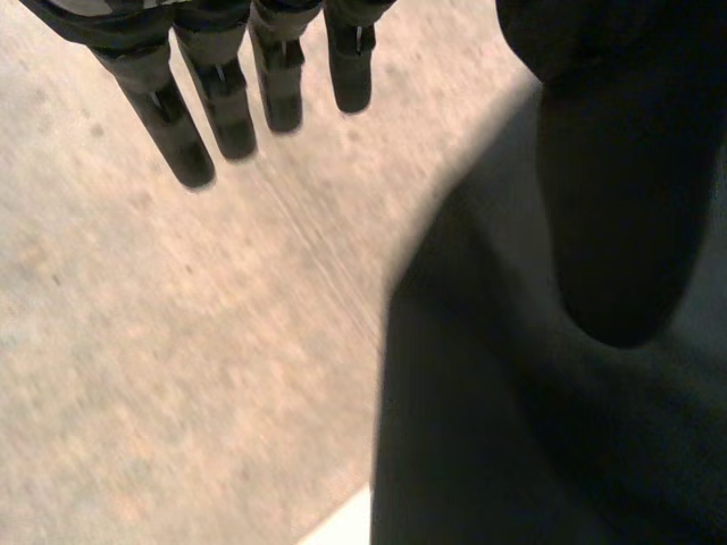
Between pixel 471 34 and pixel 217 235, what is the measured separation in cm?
43.9

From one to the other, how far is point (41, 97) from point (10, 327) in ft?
0.763

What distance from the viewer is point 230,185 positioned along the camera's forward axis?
49.6cm

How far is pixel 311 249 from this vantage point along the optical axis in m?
0.518

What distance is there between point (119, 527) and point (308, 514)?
0.620ft

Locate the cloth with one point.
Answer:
[476, 433]

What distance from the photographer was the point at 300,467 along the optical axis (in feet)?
1.621

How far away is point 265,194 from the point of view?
0.507 metres

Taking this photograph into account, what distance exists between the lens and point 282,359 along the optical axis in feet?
1.635

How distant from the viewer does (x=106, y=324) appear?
0.449 m

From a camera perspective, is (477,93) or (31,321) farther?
(477,93)

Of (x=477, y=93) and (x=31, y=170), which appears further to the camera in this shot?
(x=477, y=93)

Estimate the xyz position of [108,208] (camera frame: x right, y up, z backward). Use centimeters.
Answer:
(-26.5, 7.0, -45.8)

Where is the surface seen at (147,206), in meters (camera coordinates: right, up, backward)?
(-0.230, 0.074, -0.469)

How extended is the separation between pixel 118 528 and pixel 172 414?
0.117 meters

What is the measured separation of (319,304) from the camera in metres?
0.516

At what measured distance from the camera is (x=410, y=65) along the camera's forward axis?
0.576 meters
